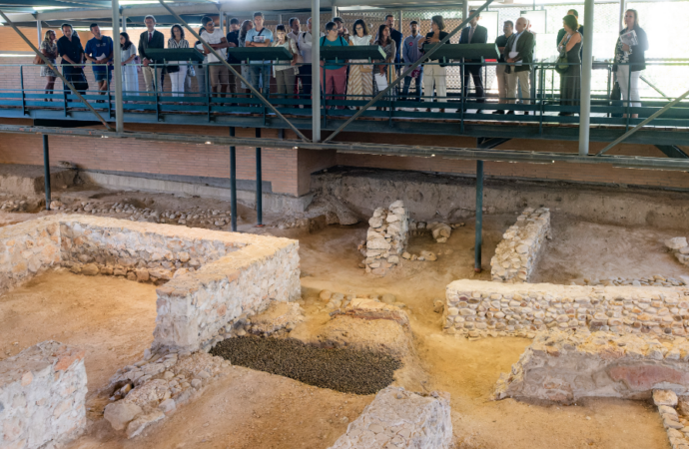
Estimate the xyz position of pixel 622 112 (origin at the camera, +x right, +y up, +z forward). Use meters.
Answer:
(4.17, 1.68, 9.38)

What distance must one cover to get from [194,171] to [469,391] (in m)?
10.3

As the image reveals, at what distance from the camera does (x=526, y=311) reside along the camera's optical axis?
8727mm

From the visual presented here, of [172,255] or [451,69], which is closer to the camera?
[172,255]

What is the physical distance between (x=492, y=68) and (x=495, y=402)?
8356 millimetres

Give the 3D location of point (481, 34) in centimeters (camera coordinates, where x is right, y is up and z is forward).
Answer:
(229, 317, 1042)

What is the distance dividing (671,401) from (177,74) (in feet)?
34.8

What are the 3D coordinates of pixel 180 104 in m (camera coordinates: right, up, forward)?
(-3.29, 2.41, 12.55)

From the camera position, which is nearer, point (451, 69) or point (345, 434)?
point (345, 434)

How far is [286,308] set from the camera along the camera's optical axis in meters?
8.31

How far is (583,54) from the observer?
691cm

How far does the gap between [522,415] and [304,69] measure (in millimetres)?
7762

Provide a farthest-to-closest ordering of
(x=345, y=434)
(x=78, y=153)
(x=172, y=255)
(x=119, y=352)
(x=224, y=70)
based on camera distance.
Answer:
1. (x=78, y=153)
2. (x=224, y=70)
3. (x=172, y=255)
4. (x=119, y=352)
5. (x=345, y=434)

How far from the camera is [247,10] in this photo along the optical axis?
45.6 feet

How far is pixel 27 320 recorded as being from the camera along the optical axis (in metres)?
8.06

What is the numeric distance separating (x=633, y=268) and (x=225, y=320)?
6841mm

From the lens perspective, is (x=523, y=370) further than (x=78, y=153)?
No

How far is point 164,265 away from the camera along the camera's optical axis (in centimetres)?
953

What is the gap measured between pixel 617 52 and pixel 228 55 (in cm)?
671

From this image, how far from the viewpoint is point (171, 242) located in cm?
941

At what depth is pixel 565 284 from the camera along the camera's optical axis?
998 centimetres

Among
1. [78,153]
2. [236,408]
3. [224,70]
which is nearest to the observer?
[236,408]

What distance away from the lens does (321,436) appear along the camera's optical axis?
5.26 m
